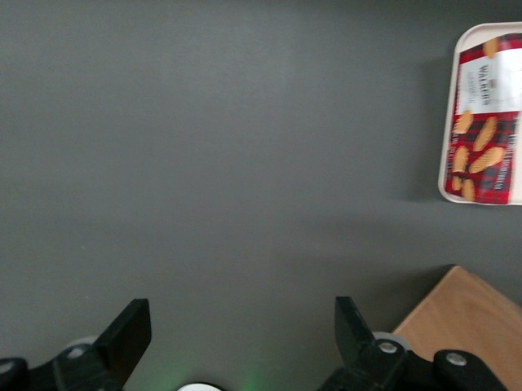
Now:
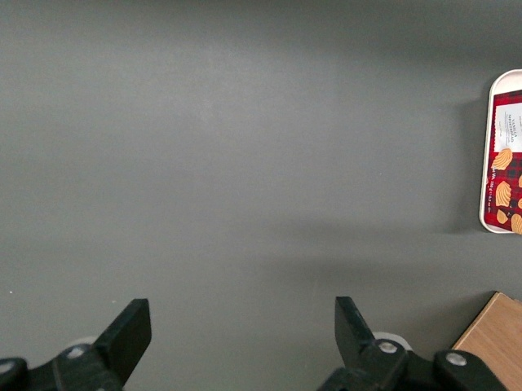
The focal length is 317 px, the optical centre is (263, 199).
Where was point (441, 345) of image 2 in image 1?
[396, 317]
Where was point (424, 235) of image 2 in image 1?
[380, 202]
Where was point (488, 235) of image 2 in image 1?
[445, 204]
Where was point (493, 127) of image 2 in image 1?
[456, 88]
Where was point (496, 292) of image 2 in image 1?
[453, 266]
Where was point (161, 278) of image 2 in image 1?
[124, 230]
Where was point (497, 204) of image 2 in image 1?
[455, 170]
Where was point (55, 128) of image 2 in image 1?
[28, 80]
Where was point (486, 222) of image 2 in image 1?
[444, 191]
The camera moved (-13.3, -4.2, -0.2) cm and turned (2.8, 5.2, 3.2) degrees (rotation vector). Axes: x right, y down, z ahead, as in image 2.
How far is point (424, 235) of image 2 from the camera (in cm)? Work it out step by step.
Same point in image 1: (380, 202)
Lens distortion: small
With the camera's turn undone = (380, 202) rotated by (-2.8, -5.2, -3.2) degrees = (349, 212)
Shift in x = 349 - 424 = -75 px
Pixels from centre = 349 - 263 = 86 px
Depth = (focal length × move right - pixels from centre × move ahead) / shift = (317 × (-13.3) - 86 × (-0.2)) / (-75) = (-4216.1 - (-17.2)) / (-75) = -4198.9 / (-75) = 56.0 cm
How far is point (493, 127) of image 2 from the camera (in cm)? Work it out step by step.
Same point in image 1: (456, 88)
Lens distortion: small
With the camera's turn undone = (456, 88) rotated by (-2.8, -5.2, -3.2) degrees = (410, 101)
Shift in x = 410 - 493 = -83 px
Pixels from centre = 410 - 263 = 147 px
Depth = (focal length × move right - pixels from centre × move ahead) / shift = (317 × (-13.3) - 147 × (-0.2)) / (-83) = (-4216.1 - (-29.4)) / (-83) = -4186.7 / (-83) = 50.4 cm
